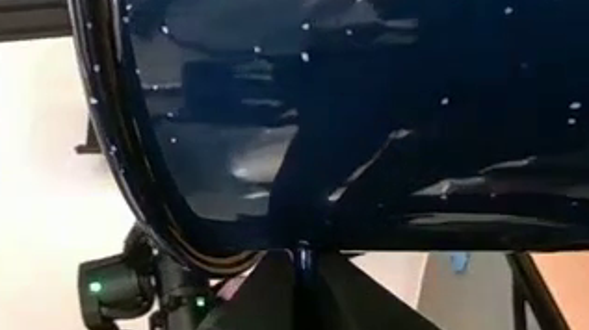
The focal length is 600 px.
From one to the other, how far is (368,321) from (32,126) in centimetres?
280.0

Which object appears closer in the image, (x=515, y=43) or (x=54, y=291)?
(x=515, y=43)

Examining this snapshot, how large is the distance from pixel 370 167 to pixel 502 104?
2.0 centimetres

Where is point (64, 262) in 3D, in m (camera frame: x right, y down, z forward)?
(-0.918, 0.388, 2.316)

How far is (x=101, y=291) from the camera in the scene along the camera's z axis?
22.32 inches

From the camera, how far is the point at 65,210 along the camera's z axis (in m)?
2.414

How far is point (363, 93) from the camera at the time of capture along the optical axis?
8.5 centimetres

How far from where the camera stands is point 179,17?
8.5cm

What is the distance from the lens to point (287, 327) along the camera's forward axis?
74 millimetres

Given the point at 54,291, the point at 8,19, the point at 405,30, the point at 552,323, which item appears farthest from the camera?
the point at 54,291

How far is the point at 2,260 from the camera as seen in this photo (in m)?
2.327

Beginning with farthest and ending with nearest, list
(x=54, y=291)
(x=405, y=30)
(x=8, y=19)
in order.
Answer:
(x=54, y=291) > (x=8, y=19) > (x=405, y=30)

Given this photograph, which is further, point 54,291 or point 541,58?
point 54,291

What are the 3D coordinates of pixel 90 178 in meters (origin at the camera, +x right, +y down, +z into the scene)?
(-0.866, 0.059, 2.479)

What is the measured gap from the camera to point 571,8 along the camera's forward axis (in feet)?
0.263

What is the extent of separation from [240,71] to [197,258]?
36 millimetres

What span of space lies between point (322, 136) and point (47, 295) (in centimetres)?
244.1

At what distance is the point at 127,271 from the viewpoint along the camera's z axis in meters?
0.575

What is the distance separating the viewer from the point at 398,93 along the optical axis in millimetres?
85

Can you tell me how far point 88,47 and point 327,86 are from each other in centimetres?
3.6

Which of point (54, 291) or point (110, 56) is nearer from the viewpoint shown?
point (110, 56)

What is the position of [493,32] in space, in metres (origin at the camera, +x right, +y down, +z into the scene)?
(0.026, -0.018, 0.082)
